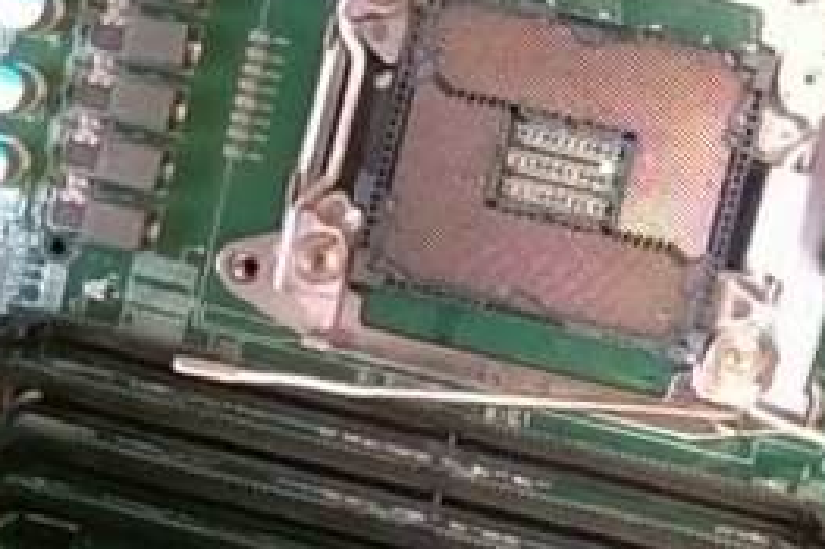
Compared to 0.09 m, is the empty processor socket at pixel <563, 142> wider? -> Nope
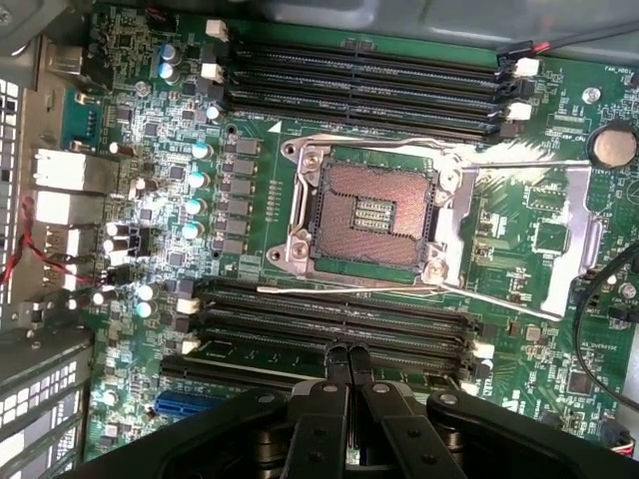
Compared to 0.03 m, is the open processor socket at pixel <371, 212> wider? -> Yep
